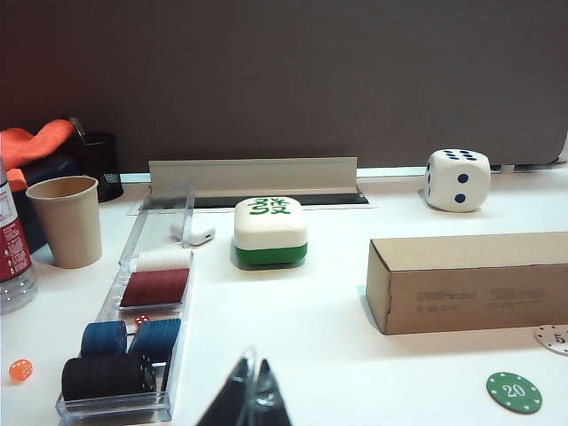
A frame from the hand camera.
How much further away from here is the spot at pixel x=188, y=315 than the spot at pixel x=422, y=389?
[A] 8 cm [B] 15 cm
A
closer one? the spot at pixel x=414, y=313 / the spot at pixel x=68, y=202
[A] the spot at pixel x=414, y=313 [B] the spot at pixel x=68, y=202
A
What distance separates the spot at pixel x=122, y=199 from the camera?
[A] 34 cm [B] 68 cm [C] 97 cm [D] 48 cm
B
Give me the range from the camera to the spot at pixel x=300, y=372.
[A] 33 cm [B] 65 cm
A
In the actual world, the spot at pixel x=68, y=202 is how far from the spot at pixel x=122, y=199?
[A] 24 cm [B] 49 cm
A
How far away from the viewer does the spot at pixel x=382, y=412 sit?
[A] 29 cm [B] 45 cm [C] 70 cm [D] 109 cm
A
